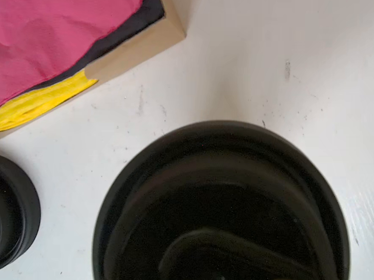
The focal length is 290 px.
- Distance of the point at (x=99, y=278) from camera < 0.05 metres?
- No.
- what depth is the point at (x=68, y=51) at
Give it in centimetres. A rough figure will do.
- 18 centimetres.
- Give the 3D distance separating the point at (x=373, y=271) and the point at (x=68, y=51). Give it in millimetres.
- 268 millimetres.
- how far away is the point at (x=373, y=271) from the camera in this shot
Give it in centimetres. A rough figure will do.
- 22 centimetres.
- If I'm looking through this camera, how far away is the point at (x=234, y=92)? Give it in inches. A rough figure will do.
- 9 inches.
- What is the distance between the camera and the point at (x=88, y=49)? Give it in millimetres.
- 181 millimetres.
